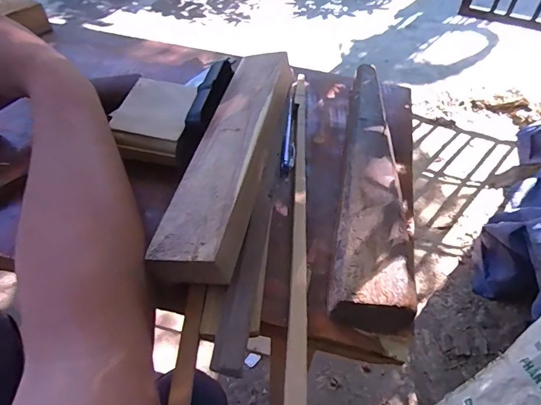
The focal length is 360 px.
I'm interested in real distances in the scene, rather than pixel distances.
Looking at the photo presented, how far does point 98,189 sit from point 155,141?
4.65 inches

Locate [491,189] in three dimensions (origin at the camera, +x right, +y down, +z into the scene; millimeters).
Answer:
(998, -59, 1546)

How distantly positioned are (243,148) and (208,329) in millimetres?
153

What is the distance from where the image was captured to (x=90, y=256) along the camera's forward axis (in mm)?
236

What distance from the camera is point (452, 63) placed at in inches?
84.13

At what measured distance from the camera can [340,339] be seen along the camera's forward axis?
273 mm

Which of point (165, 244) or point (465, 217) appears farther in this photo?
point (465, 217)

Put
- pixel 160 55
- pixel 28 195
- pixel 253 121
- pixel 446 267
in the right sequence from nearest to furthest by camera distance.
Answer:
pixel 28 195 < pixel 253 121 < pixel 160 55 < pixel 446 267

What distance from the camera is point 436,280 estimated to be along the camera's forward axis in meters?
1.28

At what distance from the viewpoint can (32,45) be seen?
32.8cm

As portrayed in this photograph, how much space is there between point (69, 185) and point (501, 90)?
7.684ft

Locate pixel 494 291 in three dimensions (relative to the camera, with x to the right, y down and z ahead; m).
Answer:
(0.765, 0.304, 1.171)

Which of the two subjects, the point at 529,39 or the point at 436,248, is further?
the point at 529,39

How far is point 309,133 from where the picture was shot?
0.42m

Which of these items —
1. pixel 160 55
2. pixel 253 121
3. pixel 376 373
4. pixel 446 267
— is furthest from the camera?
pixel 446 267

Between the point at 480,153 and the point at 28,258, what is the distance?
1966 millimetres

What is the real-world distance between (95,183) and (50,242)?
0.05 meters

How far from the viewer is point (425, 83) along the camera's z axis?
2102 millimetres

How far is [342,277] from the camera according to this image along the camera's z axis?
0.834 ft

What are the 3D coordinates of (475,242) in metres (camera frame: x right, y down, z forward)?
(0.803, 0.158, 1.342)

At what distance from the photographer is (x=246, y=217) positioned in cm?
29.4

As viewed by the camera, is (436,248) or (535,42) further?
(535,42)

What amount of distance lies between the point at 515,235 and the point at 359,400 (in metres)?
0.66
